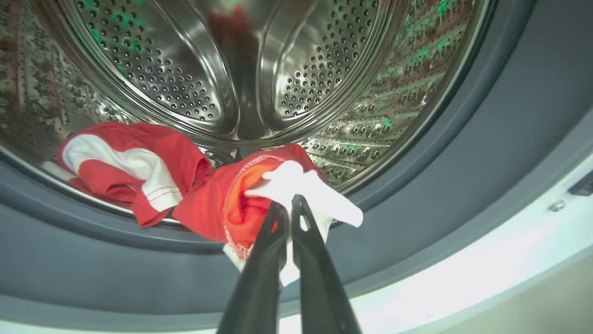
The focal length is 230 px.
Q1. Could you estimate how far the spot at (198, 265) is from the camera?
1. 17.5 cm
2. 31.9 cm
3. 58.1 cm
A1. 1. 17.5 cm

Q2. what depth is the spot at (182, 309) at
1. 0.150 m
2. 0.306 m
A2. 1. 0.150 m

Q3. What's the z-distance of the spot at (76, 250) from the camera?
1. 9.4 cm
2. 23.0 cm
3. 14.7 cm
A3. 3. 14.7 cm

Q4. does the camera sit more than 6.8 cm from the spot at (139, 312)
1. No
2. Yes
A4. 2. Yes

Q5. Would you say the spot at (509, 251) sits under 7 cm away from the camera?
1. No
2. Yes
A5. 1. No

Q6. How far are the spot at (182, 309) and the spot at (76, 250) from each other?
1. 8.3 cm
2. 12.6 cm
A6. 1. 8.3 cm

